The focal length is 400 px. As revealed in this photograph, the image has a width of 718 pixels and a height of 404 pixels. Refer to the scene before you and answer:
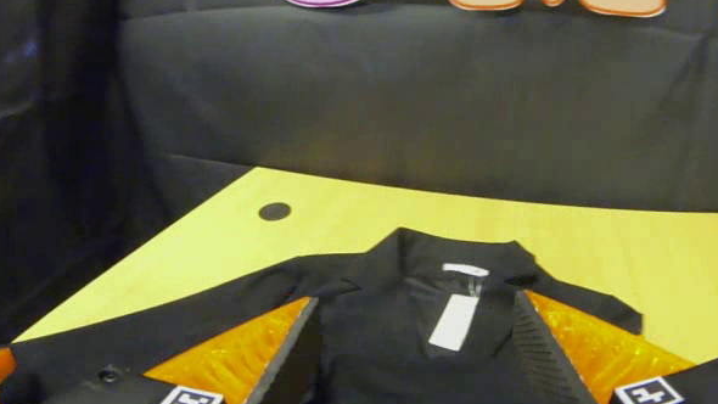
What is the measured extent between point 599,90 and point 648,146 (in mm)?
143

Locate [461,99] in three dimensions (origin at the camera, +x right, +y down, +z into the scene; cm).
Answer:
(17.0, -19.5, 63.1)

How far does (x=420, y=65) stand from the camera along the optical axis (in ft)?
2.054

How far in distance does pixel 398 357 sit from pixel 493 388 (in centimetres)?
9.7

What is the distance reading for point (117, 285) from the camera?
0.479 meters

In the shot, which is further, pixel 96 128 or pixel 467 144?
pixel 96 128

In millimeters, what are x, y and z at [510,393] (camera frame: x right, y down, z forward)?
(129, 200, 304)

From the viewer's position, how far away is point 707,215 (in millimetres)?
518

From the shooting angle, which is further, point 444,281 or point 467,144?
point 467,144

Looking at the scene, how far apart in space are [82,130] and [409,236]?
83.9 centimetres

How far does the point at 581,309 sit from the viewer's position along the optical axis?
0.383m

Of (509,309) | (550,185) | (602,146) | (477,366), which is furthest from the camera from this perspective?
(550,185)

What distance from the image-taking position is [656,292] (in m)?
0.396

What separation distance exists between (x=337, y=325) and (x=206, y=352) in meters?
0.306

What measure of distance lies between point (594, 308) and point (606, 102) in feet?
1.251

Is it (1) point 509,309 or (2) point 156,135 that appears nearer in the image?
(1) point 509,309

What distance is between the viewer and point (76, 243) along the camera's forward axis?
0.821m

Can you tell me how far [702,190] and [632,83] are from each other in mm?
272

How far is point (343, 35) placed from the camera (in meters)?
0.647

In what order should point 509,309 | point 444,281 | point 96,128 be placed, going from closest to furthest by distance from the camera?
point 509,309, point 444,281, point 96,128

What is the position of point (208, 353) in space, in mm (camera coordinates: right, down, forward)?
(-48, 54, 111)

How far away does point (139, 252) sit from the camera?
552 mm

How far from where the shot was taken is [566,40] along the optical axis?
0.514 meters
